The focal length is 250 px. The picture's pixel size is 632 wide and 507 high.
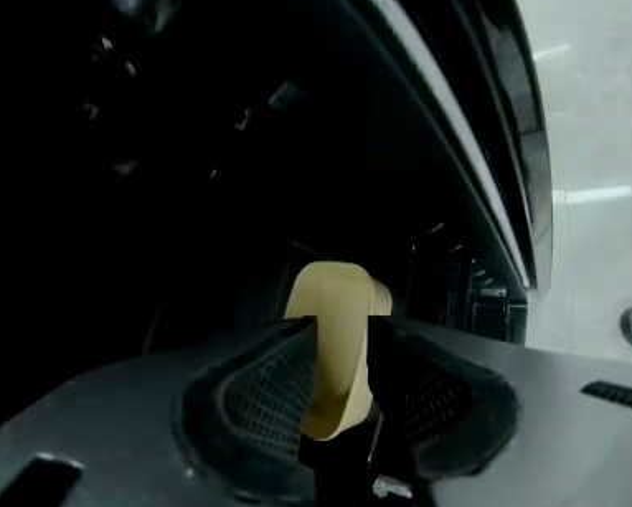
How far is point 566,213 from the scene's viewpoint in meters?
0.621

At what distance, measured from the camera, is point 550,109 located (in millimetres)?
666

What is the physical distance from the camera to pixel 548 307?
25.91 inches

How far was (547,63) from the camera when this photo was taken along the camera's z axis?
2.157 ft
